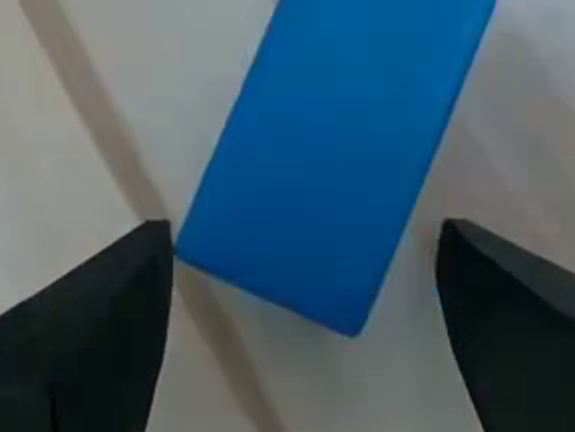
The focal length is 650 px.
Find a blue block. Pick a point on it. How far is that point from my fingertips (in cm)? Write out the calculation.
Where the fingertips would meet: at (312, 249), depth ≈ 10.9 cm
Blue block: at (351, 106), depth ≈ 10.7 cm
Forward = object depth − fingertip depth = 10.7 − 10.9 = -0.2 cm
Right of the fingertips ≈ 0.6 cm
Down from the fingertips ≈ -2.4 cm
Straight-line distance = √(forward² + right² + down²) = √((-0.2)² + 0.6² + (-2.4)²) = 2.5 cm
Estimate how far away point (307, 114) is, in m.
0.108
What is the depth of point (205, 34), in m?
0.131
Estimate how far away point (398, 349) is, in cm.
12.0
